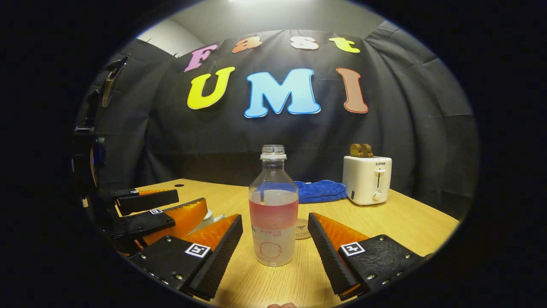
Is the spot at pixel x=379, y=138 less than 15 inches out from the lens? Return a boolean. False
Tell me the distance from the viewpoint to the spot at pixel x=195, y=146. (Unit: inches) No need to be exact. Digits only. 27
The spot at pixel x=350, y=87 — depth (inches)? No need to be exact. Digits only. 21
How far is the spot at pixel x=251, y=234 from me, looking through this camera (inches)? No need to be exact. Digits only. 9
Let me know the depth of the spot at pixel x=268, y=105. (Unit: inches) No need to be exact. Digits only. 24
nearer the camera? the spot at pixel x=242, y=134 or the spot at pixel x=362, y=194 spot at pixel x=362, y=194
What's the as-the-crow-flies distance from the spot at pixel x=362, y=194 to the spot at pixel x=268, y=105 (inches)? No need to be exact. Digits only. 22
